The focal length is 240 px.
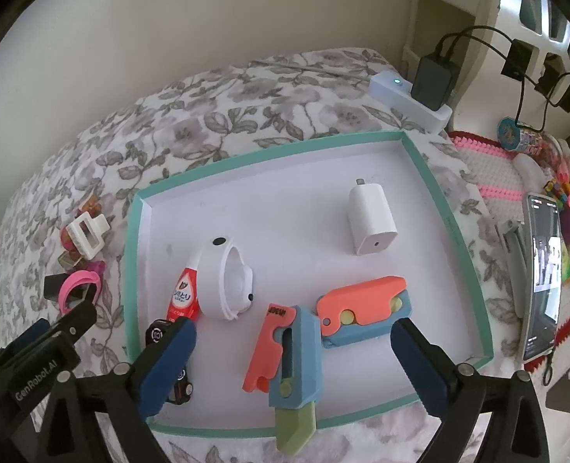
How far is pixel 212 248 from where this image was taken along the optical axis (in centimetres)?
16.3

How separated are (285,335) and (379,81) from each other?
1.053 feet

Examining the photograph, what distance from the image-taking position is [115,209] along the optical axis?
258 millimetres

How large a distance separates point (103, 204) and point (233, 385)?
0.291 metres

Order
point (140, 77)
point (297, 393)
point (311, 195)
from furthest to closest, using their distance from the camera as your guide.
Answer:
point (140, 77)
point (311, 195)
point (297, 393)

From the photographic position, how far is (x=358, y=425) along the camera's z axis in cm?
13.4

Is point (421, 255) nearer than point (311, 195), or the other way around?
point (421, 255)

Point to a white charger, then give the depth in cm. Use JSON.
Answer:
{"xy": [371, 224], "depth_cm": 15.8}

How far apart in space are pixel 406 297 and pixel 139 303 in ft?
0.754

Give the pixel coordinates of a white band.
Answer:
(229,282)

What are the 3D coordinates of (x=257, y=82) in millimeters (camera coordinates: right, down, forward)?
(-45, -236, 324)

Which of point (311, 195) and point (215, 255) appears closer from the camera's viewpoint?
point (215, 255)

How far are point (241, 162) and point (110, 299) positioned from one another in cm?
20.7

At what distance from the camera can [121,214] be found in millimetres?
252

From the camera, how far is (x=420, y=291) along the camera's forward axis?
0.172 m

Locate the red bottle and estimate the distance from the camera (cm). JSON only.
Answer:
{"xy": [184, 294], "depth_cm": 17.5}

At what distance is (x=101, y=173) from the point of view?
297 mm

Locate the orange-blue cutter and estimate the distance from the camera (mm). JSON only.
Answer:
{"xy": [287, 356], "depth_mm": 140}

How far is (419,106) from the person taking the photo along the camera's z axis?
0.235 m

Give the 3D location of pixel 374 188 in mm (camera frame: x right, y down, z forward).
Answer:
(67, -33, 169)

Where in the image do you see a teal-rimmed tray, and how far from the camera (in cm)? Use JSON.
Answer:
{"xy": [426, 174], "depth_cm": 19.6}

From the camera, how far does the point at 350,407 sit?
0.463ft
